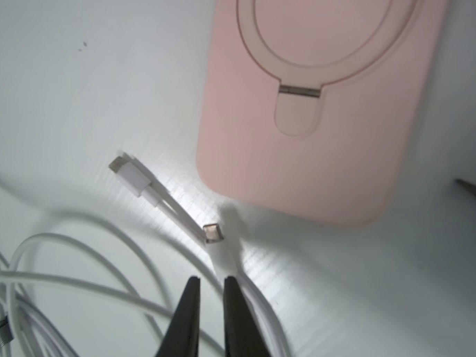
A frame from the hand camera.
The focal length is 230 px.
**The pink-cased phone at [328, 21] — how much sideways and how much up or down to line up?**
4.1 centimetres right, 9.0 centimetres up

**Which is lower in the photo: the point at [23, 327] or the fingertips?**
the point at [23, 327]

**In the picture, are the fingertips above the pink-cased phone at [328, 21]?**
no

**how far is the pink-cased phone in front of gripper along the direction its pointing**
about 3.2 centimetres

